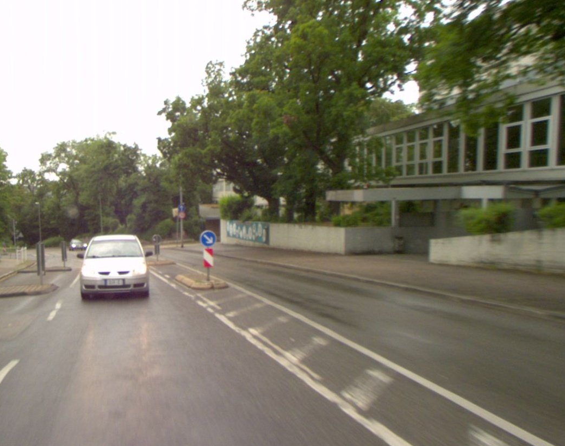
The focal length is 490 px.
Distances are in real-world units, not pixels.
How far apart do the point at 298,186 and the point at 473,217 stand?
14.0 m

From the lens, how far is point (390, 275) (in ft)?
49.6

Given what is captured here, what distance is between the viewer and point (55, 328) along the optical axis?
26.2 ft

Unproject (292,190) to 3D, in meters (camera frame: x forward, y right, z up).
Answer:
(29.24, 0.16, 1.83)

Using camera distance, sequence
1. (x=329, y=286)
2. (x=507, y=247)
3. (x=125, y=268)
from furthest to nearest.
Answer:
(x=507, y=247), (x=329, y=286), (x=125, y=268)

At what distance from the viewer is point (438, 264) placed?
58.6 ft

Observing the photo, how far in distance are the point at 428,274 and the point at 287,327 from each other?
7.86 metres

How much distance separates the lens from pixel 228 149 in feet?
110

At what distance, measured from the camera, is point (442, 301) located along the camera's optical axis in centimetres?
1094

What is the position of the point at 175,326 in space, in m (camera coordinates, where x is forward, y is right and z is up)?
(8.13, -1.82, -1.74)

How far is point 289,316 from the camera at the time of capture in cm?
926

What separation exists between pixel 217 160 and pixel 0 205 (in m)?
49.5

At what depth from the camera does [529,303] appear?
33.5ft

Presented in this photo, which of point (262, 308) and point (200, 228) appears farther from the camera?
point (200, 228)

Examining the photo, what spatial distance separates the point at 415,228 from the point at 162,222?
4089 cm

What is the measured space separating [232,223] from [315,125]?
63.3 feet

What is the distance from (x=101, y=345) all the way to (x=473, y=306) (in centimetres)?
673

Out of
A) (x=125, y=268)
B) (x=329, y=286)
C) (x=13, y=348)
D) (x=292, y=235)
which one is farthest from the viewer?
(x=292, y=235)

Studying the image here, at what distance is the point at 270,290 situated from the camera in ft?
43.5

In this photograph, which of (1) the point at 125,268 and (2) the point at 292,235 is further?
(2) the point at 292,235

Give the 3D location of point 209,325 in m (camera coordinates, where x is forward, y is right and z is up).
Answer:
(8.37, -1.28, -1.74)

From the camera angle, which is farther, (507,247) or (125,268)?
(507,247)

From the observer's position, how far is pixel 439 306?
10.7 m
